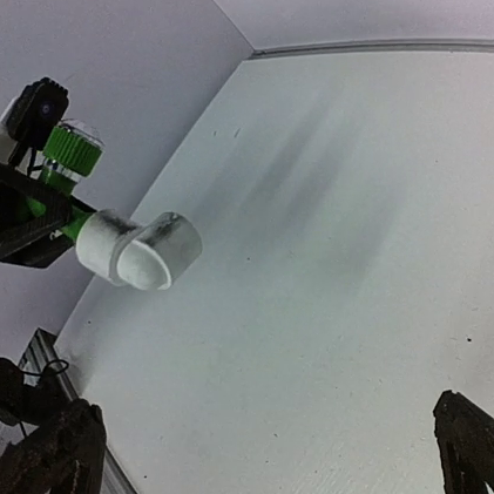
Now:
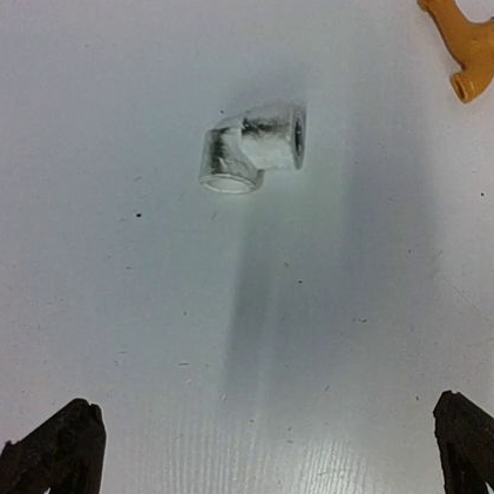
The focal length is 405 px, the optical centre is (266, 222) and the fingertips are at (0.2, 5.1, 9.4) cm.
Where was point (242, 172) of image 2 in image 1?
out of view
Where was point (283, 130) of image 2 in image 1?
out of view
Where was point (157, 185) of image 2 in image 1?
[490, 321]
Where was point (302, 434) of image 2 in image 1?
out of view
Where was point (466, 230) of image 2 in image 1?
out of view
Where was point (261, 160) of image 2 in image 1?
out of view
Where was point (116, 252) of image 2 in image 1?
[442, 362]
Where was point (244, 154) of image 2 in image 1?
out of view
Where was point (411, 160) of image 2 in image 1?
out of view
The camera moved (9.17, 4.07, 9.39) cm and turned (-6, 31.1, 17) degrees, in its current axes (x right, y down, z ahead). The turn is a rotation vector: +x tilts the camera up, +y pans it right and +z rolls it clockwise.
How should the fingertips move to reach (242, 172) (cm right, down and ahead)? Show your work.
In image 1: out of view, so can't triangulate
Depth by eye ≈ 22.0 cm
Right of the camera = (x − centre x) × depth / focal length = (242 − 266) × 22.0 / 405 = -1.3 cm
Down from the camera = (y − centre y) × depth / focal length = (172 − 222) × 22.0 / 405 = -2.7 cm
Offset = (right, down, depth) − fingertips = (-1.3, -2.7, 22.0) − (0.2, 5.1, 9.4) = (-1.5, -7.8, 12.6) cm
Would the fingertips close on that exact spot? no
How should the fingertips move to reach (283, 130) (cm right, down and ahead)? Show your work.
In image 1: out of view, so can't triangulate
Depth by eye ≈ 21.2 cm
Right of the camera = (x − centre x) × depth / focal length = (283 − 266) × 21.2 / 405 = 0.9 cm
Down from the camera = (y − centre y) × depth / focal length = (130 − 222) × 21.2 / 405 = -4.8 cm
Offset = (right, down, depth) − fingertips = (0.9, -4.8, 21.2) − (0.2, 5.1, 9.4) = (0.7, -9.9, 11.8) cm
Would the fingertips close on that exact spot? no
